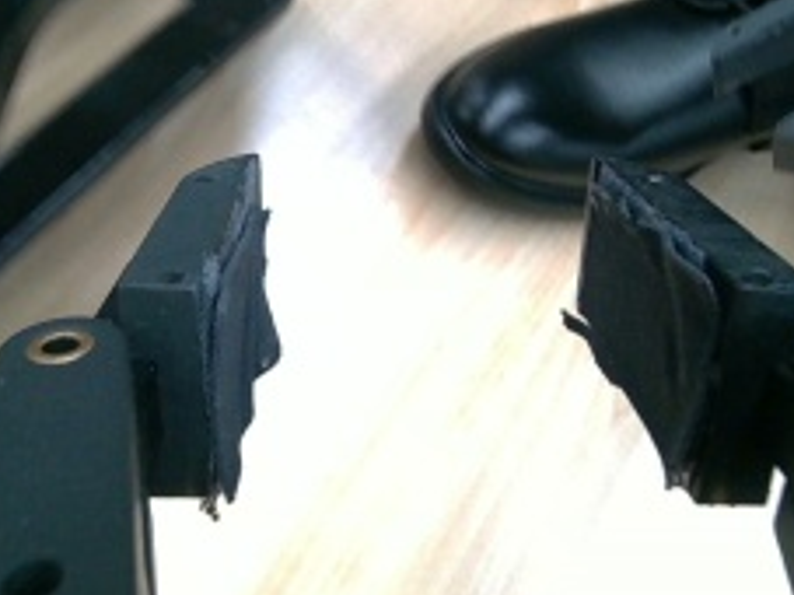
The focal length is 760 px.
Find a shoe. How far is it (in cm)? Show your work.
Location: (578, 92)
Edges: (632, 0), (687, 170)
Size in the image = sqrt((687 - 632)^2 + (170 - 0)^2) = 179 px
Physical size ≈ 8.0 cm
Depth = focal length * physical size / size in the image = 760 * 8.0 / 179 = 34.0 cm
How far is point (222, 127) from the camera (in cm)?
32.1
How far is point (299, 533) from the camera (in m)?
0.256
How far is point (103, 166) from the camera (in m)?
0.292
